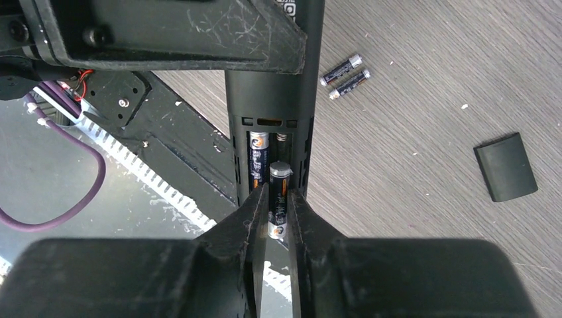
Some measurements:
**So which is further, pixel (476,169) or pixel (300,48)? Reply in plain English.**
The farther one is pixel (476,169).

**What is the true 3D distance from pixel (300,48) to pixel (541,195)? Reply in plain English.**
The distance is about 12.6 in.

**Let me know whether pixel (513,190) is farther from the camera than 5 in.**
yes

**Checking: how far is pixel (542,114) from my camera right now? Reply in plain English.**
It's about 10.2 in away.

